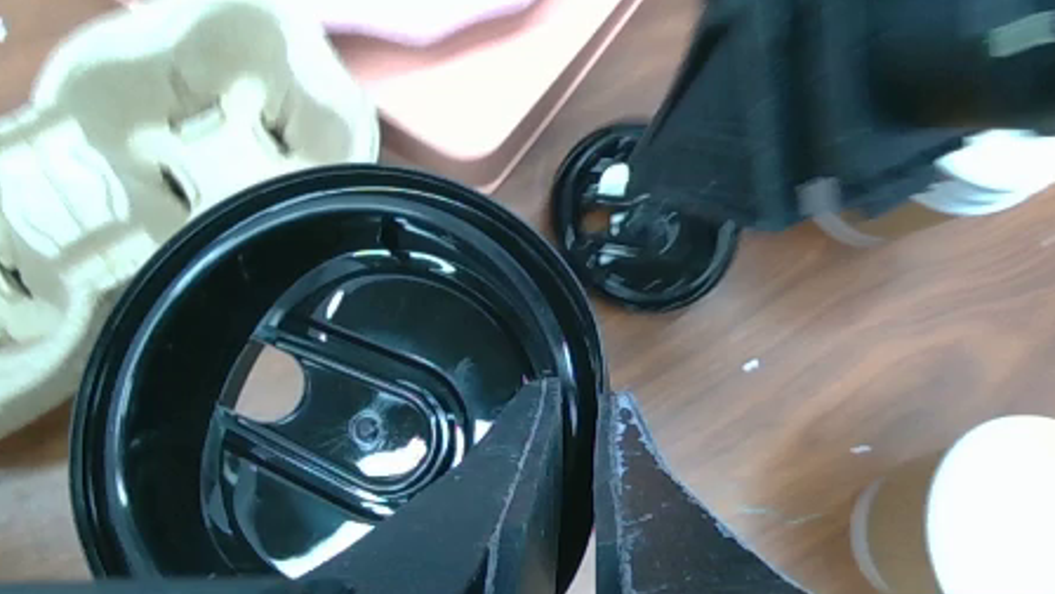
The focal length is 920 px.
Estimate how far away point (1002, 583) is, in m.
0.330
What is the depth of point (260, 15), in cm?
34.8
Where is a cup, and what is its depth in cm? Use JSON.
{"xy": [1020, 515], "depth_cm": 33.9}
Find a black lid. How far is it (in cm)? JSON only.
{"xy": [413, 302], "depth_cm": 17.0}
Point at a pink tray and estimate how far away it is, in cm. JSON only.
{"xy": [465, 102], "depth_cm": 41.4}
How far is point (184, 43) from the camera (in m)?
0.342
